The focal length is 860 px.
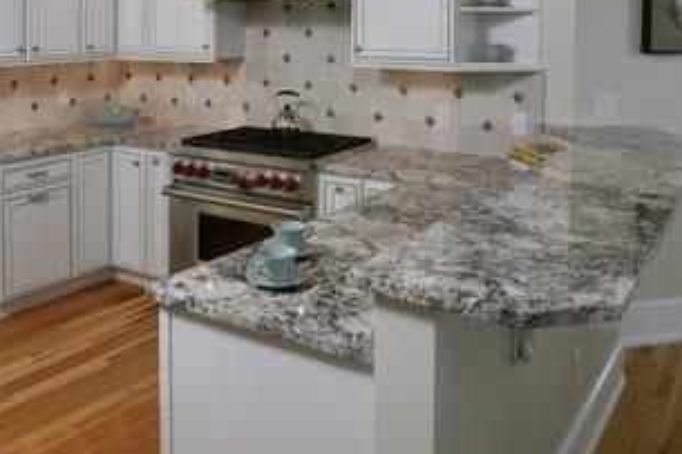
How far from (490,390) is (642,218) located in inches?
21.0

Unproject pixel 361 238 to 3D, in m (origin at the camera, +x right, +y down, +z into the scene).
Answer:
(0.06, 0.03, 2.54)

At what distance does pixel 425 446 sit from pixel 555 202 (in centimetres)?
81

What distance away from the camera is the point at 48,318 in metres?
4.50

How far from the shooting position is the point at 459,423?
1.87m

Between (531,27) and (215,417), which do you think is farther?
(531,27)

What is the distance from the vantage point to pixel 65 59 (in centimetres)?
485

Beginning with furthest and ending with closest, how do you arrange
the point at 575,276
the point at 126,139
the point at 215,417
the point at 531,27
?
the point at 126,139 > the point at 531,27 > the point at 215,417 > the point at 575,276

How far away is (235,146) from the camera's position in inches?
173

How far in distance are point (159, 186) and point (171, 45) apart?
837 millimetres

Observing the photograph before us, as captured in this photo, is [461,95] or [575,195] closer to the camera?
[575,195]

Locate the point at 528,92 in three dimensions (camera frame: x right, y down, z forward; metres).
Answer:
(0.88, -0.64, 4.13)

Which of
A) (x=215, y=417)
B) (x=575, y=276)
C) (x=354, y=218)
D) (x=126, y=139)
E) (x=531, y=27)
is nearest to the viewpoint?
(x=575, y=276)

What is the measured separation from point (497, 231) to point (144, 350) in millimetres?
2558

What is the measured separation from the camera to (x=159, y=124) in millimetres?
5424

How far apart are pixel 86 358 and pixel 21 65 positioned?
187 centimetres

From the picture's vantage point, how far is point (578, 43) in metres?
4.03

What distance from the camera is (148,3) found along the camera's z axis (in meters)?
4.95

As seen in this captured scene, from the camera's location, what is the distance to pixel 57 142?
467 centimetres

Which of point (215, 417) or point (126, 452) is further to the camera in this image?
point (126, 452)

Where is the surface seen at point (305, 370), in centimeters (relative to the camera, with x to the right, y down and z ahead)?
(-8, 31, 193)

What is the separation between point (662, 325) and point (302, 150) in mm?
1938

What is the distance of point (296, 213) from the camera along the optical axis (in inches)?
162
